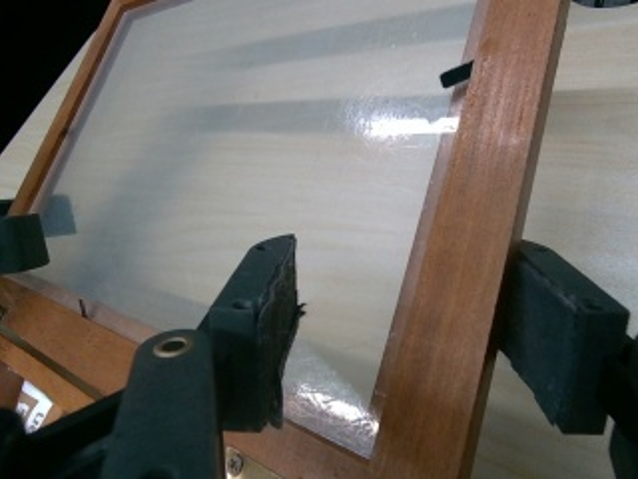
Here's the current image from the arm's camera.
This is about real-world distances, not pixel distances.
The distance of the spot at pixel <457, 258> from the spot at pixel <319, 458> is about 5.0 cm.
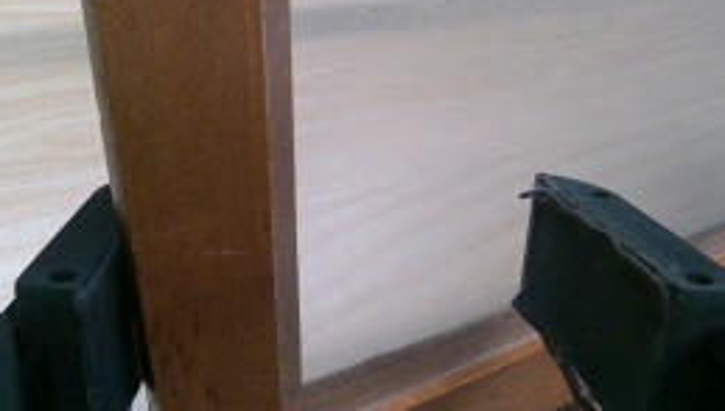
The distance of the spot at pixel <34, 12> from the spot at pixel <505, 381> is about 21.8 cm.
